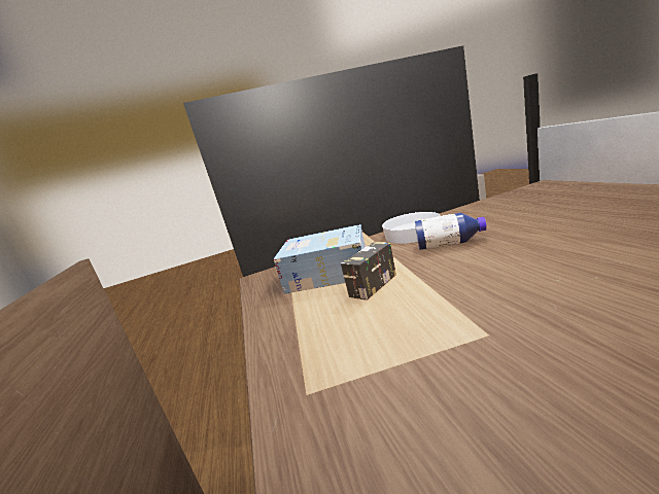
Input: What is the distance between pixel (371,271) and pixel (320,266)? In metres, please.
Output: 0.123
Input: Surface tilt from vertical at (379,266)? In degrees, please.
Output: 0
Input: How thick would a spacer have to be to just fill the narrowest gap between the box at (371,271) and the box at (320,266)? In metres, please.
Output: 0.007
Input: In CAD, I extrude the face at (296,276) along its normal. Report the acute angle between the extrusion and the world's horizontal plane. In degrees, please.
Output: 0
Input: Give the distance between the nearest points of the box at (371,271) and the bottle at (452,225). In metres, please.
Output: 0.108
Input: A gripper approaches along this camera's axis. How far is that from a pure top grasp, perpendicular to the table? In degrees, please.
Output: 73
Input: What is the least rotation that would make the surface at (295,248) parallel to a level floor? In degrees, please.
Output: 0
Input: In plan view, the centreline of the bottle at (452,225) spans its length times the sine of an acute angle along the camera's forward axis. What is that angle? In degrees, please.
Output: 10
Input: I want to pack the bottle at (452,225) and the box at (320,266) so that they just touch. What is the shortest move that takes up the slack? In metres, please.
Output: 0.119
